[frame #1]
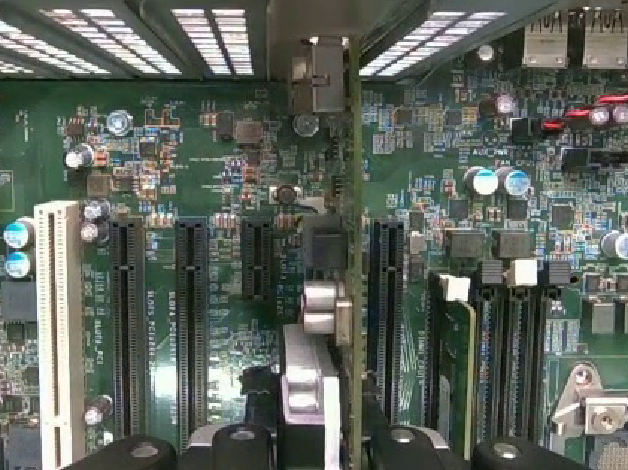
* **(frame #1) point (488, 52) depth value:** 174 mm
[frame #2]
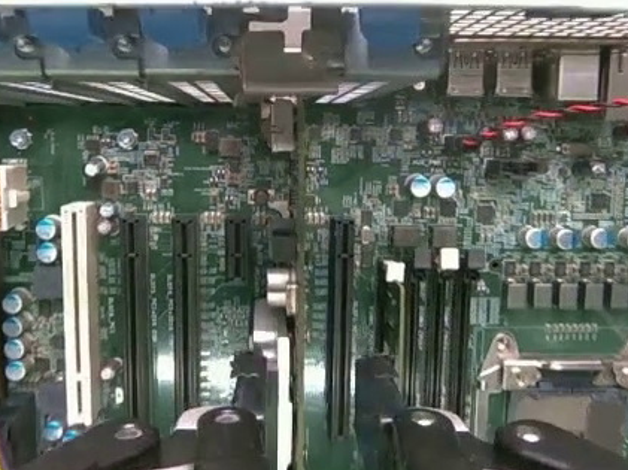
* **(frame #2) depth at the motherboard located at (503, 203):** 239 mm
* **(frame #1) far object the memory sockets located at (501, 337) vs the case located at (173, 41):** the memory sockets
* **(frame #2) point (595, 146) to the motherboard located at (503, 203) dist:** 43 mm
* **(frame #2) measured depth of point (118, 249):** 229 mm
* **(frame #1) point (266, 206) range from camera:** 186 mm
